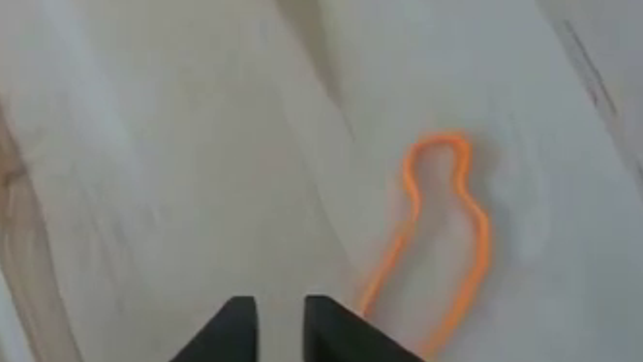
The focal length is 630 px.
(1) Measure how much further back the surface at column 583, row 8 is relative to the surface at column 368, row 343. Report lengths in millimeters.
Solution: 121 mm
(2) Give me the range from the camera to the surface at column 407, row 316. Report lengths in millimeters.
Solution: 174 mm
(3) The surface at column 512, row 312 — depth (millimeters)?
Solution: 180 mm
